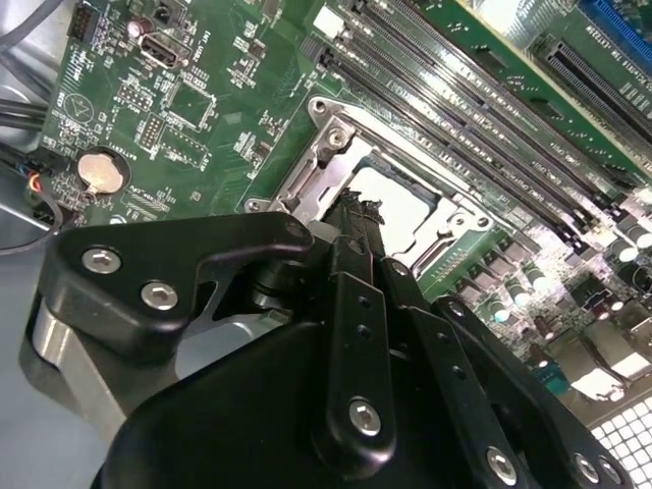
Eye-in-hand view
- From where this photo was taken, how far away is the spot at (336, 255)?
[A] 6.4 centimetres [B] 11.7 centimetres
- [B] 11.7 centimetres
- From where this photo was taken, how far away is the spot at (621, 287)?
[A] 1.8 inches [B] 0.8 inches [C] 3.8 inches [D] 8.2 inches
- [D] 8.2 inches
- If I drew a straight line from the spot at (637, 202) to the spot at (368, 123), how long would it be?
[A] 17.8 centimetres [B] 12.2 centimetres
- [B] 12.2 centimetres
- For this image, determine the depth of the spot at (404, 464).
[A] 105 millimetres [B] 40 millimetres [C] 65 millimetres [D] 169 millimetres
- [C] 65 millimetres
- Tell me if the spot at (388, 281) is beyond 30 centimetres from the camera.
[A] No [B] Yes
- [A] No
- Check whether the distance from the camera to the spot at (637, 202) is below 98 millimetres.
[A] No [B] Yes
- [A] No
